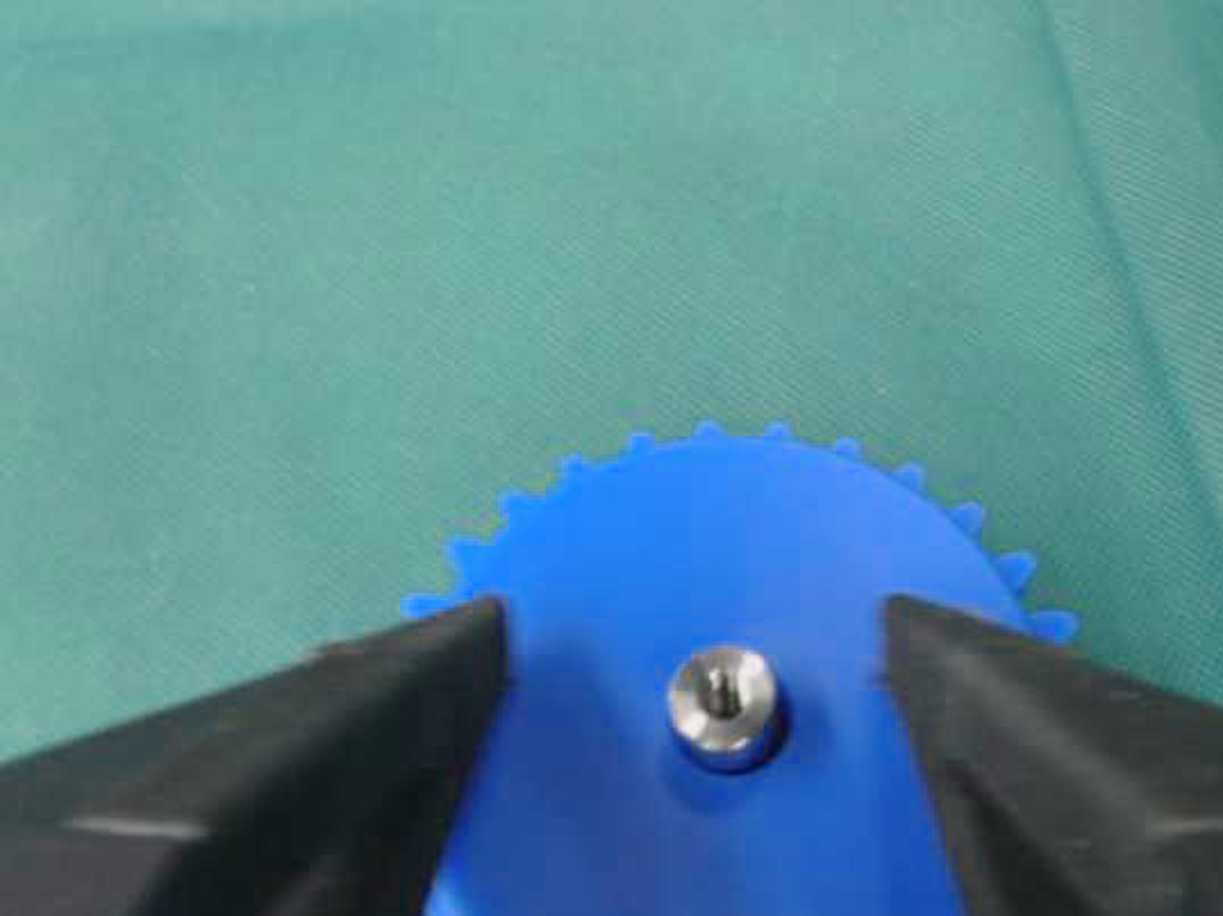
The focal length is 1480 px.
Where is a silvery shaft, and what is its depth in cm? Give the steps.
Position in the image: (724, 708)
Opposite edges: (717, 649), (734, 773)
Size in pixels = √((734 - 717)² + (773 - 649)²) = 125 px
Physical size ≈ 1.3 cm
Depth = focal length × physical size / size in pixels = 1480 × 1.3 / 125 = 15.4 cm
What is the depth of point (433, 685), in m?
0.129
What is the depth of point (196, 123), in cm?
22.9
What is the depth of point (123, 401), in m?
0.211
